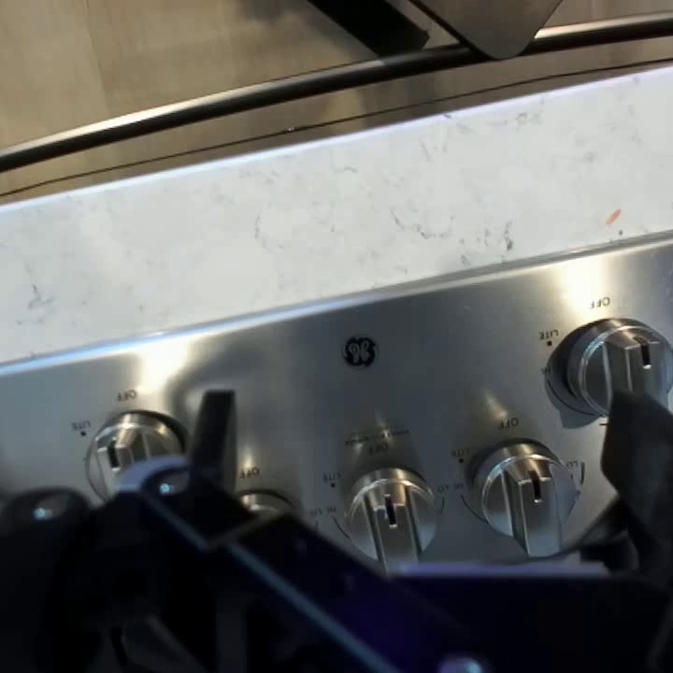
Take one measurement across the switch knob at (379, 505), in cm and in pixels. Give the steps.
True size ≈ 4.2 cm
Edge pixels: (353, 485), (429, 543)
Size in pixels = √((429 - 353)² + (543 - 485)²) = 96 px
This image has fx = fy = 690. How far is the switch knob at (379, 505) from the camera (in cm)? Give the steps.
Distance = focal length · true size / size in pixels = 690 · 4.2 / 96 = 30.2 cm
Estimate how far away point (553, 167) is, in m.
0.299
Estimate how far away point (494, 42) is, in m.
0.432
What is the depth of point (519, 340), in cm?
30.9
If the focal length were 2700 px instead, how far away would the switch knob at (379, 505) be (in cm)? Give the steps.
Distance = focal length · true size / size in pixels = 2700 · 4.2 / 96 = 118.1 cm
